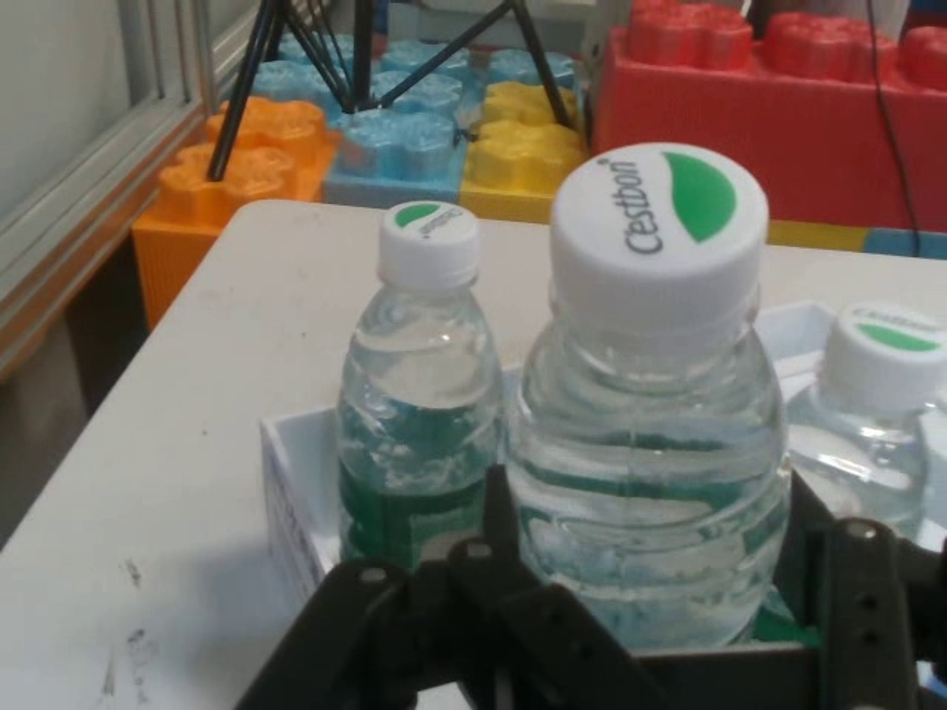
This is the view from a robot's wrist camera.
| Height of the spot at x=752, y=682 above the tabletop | 22.0 centimetres |
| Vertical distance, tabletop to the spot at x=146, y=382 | 0.0 centimetres |
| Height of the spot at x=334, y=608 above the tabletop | 21.5 centimetres |
